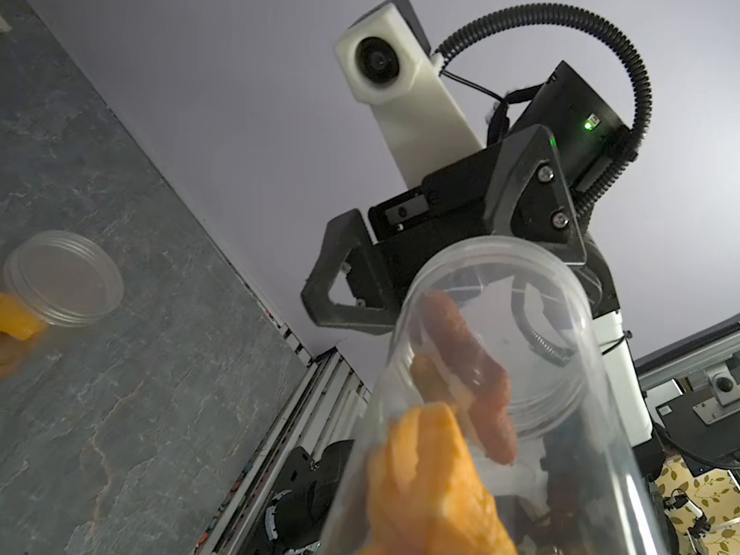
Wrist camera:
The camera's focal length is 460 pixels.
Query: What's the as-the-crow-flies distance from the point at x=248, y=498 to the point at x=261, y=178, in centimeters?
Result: roughly 40.9 centimeters
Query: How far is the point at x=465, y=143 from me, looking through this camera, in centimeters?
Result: roughly 21.1 centimeters
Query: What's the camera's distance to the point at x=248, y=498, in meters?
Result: roughly 0.552 meters
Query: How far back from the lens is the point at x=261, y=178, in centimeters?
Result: roughly 72.9 centimeters
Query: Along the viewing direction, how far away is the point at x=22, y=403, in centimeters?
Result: roughly 43.0 centimeters
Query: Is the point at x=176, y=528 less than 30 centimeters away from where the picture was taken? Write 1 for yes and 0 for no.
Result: 0
